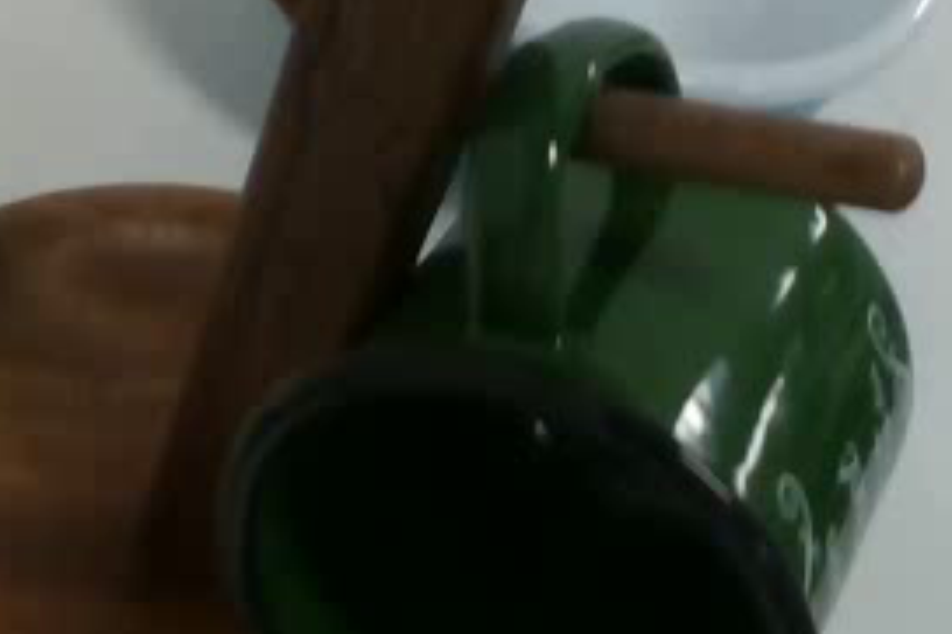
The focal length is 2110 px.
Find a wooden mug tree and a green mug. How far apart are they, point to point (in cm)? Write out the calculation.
Wooden mug tree: at (19, 418), depth ~ 37.3 cm
Green mug: at (540, 534), depth ~ 34.2 cm
Difference in the image plane ~ 9.5 cm
Depth difference = 37.3 - 34.2 = 3.1 cm
Total distance = sqrt(difference in the image plane**2 + depth difference**2) = sqrt(9.5**2 + 3.1**2) = 10.0 cm
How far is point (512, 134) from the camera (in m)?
0.269
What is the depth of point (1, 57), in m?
0.423
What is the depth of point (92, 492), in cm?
37.4
